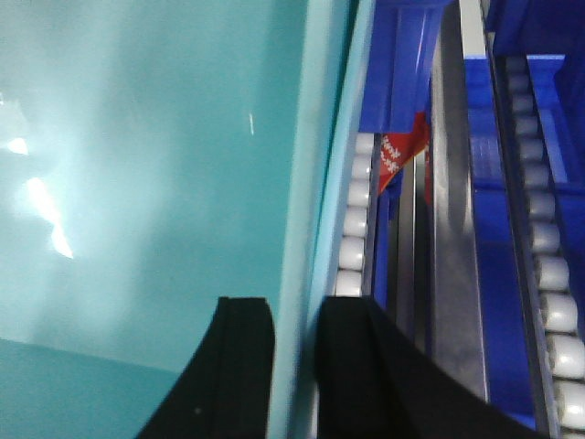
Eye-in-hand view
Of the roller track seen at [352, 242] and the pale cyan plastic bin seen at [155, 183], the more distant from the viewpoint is the roller track.
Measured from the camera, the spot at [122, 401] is 0.216 metres away.
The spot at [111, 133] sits 0.217 metres from the camera.
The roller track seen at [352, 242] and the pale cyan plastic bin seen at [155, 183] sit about 0.265 metres from each other.
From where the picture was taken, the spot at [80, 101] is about 0.217 metres away.
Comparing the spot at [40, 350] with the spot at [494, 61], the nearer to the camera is the spot at [40, 350].
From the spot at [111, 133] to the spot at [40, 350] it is 0.111 metres.
